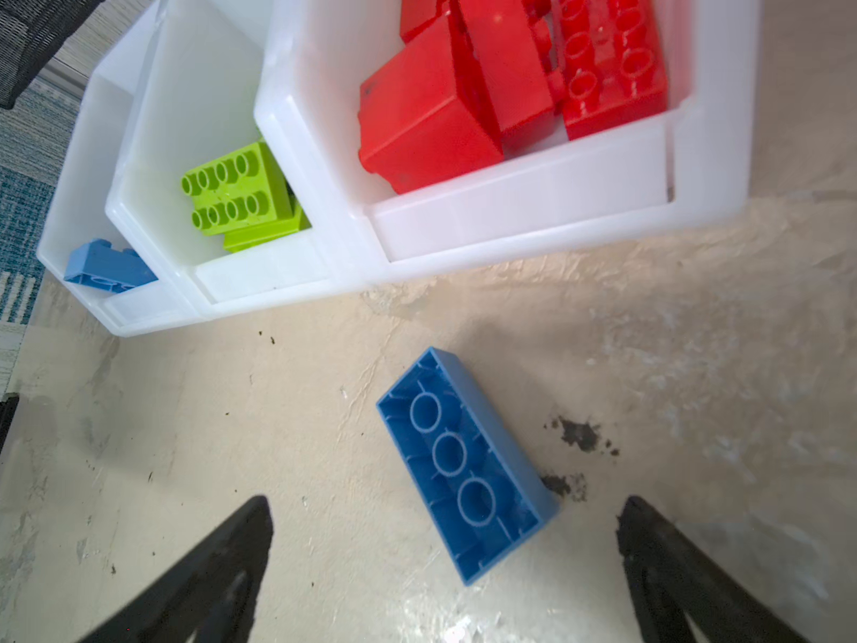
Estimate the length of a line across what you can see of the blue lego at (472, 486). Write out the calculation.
True span ≈ 6.3 cm
Edges: (400, 379), (514, 548)
Span in pixels = √((514 − 400)² + (548 − 379)²) = 204 px
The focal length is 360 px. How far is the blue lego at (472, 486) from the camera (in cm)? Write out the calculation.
Distance = focal length × true span ÷ span in pixels = 360 × 6.3 ÷ 204 = 11.1 cm
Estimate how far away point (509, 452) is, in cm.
11.7
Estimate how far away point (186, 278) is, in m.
0.184
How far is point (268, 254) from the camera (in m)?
0.159
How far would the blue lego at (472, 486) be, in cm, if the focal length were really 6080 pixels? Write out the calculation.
Distance = focal length × true span ÷ span in pixels = 6080 × 6.3 ÷ 204 = 187.8 cm
